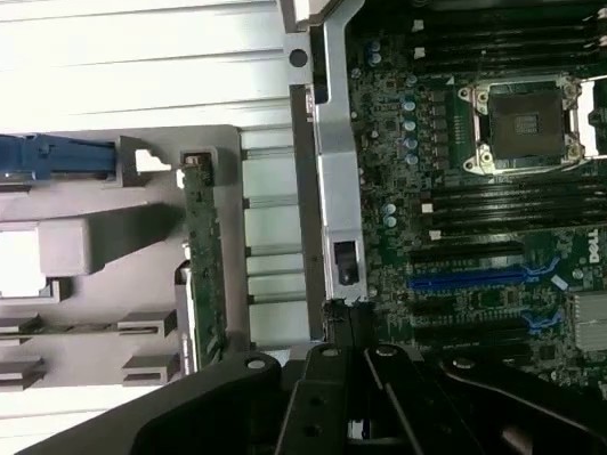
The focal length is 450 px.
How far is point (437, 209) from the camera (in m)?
0.348
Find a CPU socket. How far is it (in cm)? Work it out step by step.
Location: (523, 121)
Endpoints: (473, 129), (570, 122)
Apparent span = √((570 − 473)² + (129 − 122)²) = 97 px
Actual span ≈ 7.7 cm
Depth = focal length × actual span ÷ apparent span = 450 × 7.7 ÷ 97 = 35.7 cm
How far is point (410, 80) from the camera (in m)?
0.342
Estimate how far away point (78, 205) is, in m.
0.359
